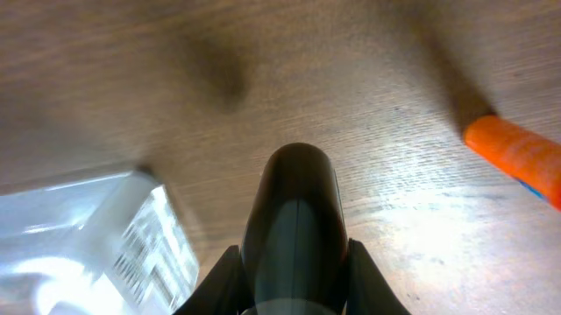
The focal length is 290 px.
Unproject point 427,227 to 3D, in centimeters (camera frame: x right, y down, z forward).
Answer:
(12.6, 5.9, 23.8)

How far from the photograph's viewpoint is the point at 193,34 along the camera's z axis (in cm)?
17.1

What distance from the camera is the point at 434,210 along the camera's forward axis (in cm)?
23.0

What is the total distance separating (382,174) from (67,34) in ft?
0.75

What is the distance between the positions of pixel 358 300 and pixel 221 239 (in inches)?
7.81

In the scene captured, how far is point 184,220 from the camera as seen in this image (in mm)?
234

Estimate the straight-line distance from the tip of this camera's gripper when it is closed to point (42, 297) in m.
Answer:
0.11

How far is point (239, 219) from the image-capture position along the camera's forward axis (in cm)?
23.3

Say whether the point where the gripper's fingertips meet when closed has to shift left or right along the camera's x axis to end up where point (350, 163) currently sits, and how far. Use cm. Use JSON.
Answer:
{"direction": "right", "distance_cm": 5.4}

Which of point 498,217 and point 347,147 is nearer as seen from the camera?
point 347,147

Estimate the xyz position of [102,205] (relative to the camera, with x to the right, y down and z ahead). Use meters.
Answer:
(-0.103, 0.029, 0.167)

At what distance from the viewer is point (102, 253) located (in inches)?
5.39

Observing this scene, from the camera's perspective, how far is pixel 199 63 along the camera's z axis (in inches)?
7.02

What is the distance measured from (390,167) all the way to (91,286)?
0.20m

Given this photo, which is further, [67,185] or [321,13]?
[67,185]

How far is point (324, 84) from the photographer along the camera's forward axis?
184mm

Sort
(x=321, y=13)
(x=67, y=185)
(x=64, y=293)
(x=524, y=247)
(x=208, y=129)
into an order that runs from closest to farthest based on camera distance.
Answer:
(x=64, y=293), (x=321, y=13), (x=208, y=129), (x=67, y=185), (x=524, y=247)

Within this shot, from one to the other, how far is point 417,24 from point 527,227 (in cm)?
20.2

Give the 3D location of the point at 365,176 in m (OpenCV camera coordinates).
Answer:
(0.067, 0.015, 0.216)

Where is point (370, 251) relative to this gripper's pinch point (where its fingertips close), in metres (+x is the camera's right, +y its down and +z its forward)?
(0.081, 0.049, 0.154)

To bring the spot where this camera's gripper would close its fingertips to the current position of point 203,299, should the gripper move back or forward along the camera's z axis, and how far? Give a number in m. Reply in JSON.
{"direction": "back", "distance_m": 0.034}

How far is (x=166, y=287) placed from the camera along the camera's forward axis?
0.615 feet

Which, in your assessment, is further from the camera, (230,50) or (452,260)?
(452,260)

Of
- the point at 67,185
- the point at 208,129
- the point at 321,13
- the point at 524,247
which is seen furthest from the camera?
the point at 524,247

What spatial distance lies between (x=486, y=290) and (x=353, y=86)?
0.25 metres

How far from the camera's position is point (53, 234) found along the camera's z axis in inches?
5.58

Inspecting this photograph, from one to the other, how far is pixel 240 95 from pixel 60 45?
11.4 centimetres
